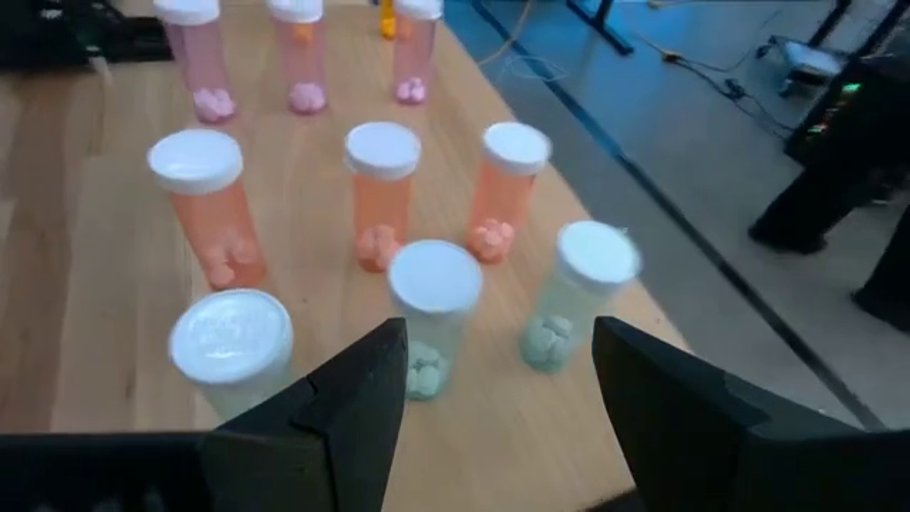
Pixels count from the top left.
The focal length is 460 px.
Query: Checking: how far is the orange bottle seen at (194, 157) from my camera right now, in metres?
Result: 0.147 m
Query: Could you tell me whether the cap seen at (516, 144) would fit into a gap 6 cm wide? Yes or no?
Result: yes
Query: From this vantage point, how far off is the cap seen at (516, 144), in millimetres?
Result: 182 mm
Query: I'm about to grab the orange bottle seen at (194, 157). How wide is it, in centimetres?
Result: 2.4 cm
